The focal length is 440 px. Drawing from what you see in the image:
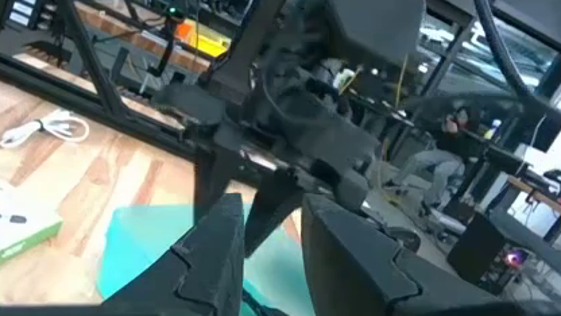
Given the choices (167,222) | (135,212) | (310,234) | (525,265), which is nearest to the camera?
(310,234)

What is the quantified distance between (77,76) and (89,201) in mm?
386

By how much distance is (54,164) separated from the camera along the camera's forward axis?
19.42 inches

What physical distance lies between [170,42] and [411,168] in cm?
327.3

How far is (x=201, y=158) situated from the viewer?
324mm

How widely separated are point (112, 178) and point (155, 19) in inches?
58.72

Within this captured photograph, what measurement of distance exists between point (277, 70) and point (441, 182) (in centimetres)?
404.0

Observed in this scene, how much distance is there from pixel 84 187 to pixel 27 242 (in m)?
0.139

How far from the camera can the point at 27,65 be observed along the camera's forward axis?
0.680 m

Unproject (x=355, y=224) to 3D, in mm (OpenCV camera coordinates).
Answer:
(14, 13, 88)

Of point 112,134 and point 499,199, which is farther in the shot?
point 499,199

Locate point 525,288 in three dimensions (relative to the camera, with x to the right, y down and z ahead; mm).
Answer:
(1740, 928, 3342)

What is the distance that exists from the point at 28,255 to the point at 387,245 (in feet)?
1.175

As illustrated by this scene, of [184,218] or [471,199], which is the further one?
[471,199]

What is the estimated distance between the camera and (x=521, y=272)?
3.306m

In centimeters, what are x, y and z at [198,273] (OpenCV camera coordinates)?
(-1.2, 1.7, 6.6)

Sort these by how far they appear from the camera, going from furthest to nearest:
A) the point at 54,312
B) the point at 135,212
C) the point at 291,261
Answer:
1. the point at 291,261
2. the point at 135,212
3. the point at 54,312

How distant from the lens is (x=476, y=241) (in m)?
3.449

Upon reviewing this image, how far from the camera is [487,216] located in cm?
347.3

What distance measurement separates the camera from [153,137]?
68.6 cm

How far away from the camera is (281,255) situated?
555 millimetres

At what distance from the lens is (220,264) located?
70mm

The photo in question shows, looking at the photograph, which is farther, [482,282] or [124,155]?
[482,282]
